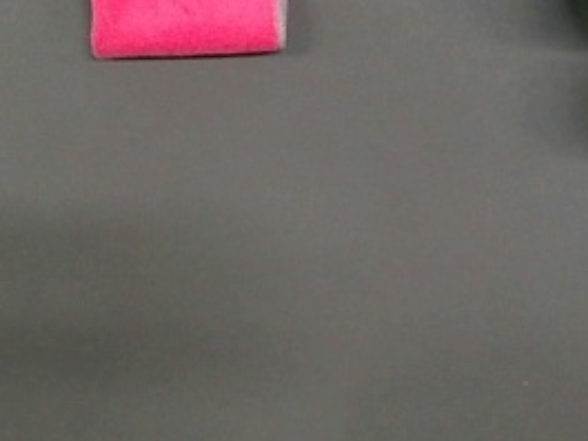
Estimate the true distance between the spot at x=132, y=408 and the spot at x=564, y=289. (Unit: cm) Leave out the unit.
31.1
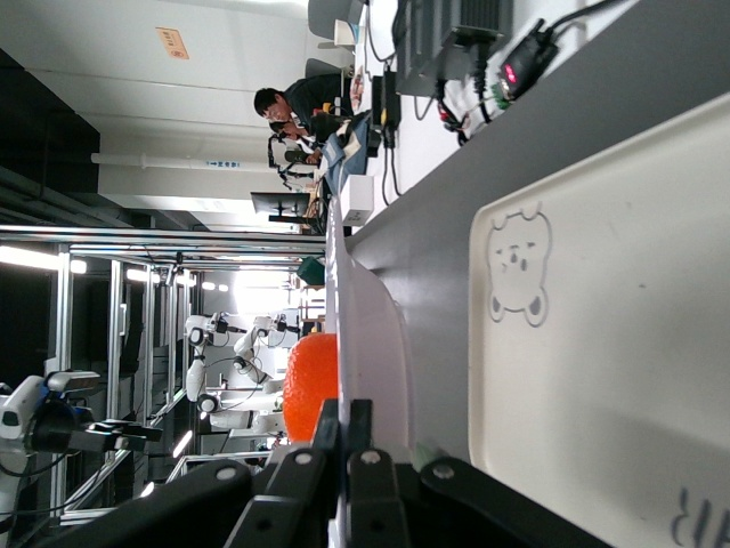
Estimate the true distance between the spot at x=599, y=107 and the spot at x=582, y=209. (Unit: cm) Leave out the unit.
6.7
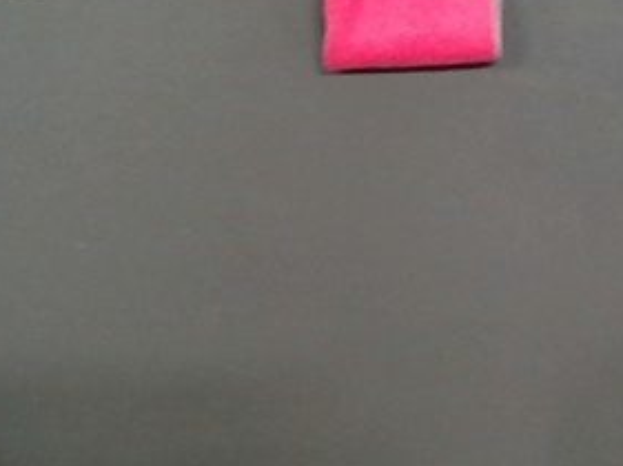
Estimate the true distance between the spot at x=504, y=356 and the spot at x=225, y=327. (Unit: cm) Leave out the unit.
20.8
